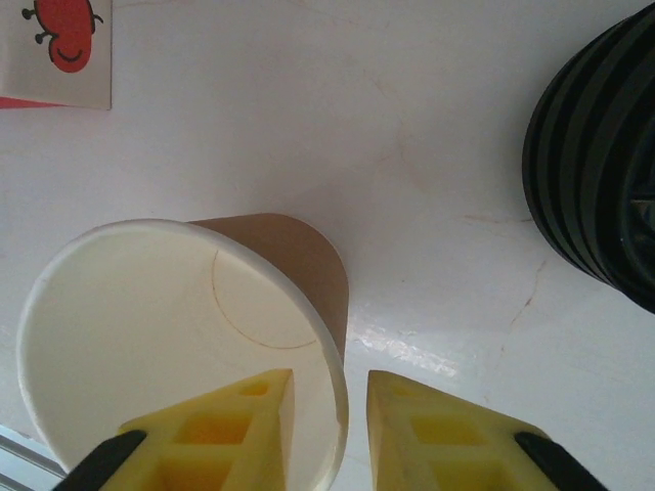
- Where does the paper cup located at (154, 338) sit, left or right, with respect to the gripper?
- left
- Along the line the hand is pointing, how far ahead of the fingertips does the paper cup located at (154, 338) lie? I need it in centimetres. Say it as you would aloud.
- five centimetres
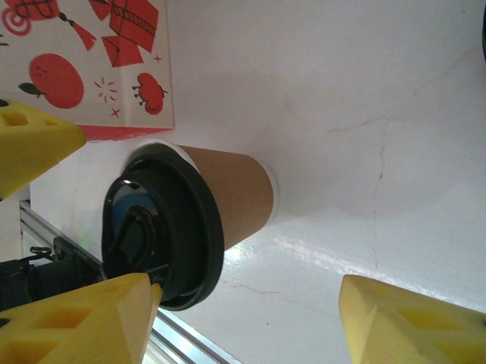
- Where does the red-and-white bag located at (83, 68) sit, left or right, with respect to the gripper?
- left
- Along the line the hand is pointing, how far ahead of the fingertips does the red-and-white bag located at (83, 68) lie? I need it in centimetres. Say it as you would aloud.
- eighteen centimetres
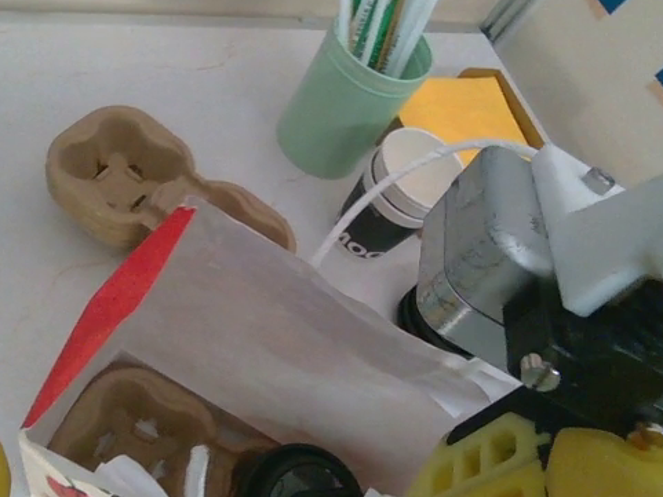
- Where does the lidless paper cup located at (400, 196) sit, left or right, with respect to the gripper?
- right
- Along the line the hand is pointing, how far ahead of the fingertips does the lidless paper cup located at (400, 196) lie? I need it in centimetres. Say it as you would aloud.
- thirty-seven centimetres
